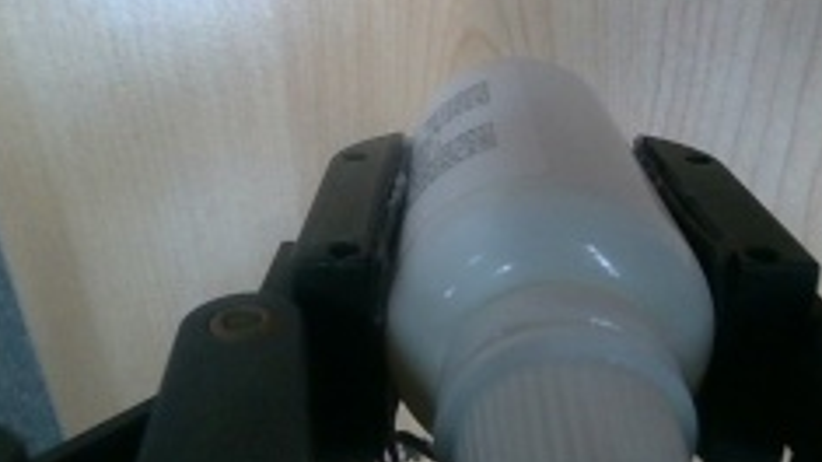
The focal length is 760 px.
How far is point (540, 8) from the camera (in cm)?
17.9
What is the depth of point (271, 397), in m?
0.062
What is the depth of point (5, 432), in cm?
6.0
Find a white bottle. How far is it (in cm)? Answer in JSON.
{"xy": [550, 309], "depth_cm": 6.8}
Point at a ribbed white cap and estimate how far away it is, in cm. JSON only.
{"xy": [564, 449], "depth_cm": 5.8}
